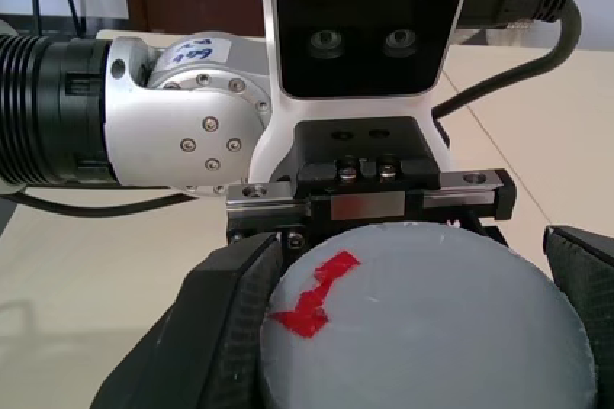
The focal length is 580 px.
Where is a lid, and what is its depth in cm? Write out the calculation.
Pixel: (423, 379)
Edges: (263, 384), (595, 384)
Apparent size = 595 − 263 = 332 px
Real size ≈ 4.4 cm
Distance = focal length × real size / apparent size = 580 × 4.4 / 332 = 7.7 cm
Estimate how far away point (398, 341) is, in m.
0.08
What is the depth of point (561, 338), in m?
0.08
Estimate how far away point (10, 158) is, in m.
0.20
